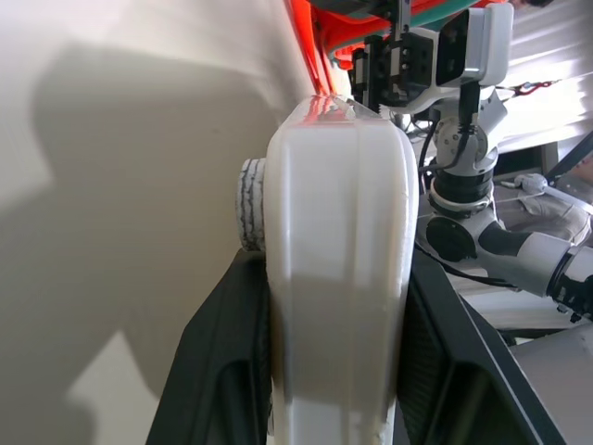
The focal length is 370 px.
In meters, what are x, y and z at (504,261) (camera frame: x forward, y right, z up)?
(0.385, 0.222, -0.040)

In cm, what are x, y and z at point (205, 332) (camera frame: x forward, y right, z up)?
(6.1, -1.5, -1.8)

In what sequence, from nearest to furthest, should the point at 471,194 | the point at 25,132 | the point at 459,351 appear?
1. the point at 459,351
2. the point at 25,132
3. the point at 471,194

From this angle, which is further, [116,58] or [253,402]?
[116,58]

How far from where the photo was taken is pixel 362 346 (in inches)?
2.61

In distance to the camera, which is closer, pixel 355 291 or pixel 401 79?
pixel 355 291

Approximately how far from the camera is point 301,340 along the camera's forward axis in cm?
6.7

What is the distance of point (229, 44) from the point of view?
0.635 ft

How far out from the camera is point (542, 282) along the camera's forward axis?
1.189ft

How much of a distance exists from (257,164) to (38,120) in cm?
5.6

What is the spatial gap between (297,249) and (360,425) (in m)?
0.039

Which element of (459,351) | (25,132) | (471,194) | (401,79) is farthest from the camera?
(471,194)

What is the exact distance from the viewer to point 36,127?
0.282 feet

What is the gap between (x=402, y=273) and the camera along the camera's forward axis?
2.51 inches

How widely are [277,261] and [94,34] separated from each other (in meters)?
0.094

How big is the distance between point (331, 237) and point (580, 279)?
0.386 metres

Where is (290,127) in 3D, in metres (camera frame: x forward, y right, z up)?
(0.065, -0.001, 0.017)

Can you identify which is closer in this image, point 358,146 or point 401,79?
point 358,146

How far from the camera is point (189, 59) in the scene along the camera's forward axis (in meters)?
0.153

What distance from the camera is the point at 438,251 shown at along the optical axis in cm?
44.1

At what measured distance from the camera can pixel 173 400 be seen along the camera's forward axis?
0.056 meters

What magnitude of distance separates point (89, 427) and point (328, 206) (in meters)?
0.077

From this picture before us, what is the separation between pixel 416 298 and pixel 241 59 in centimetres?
18.5
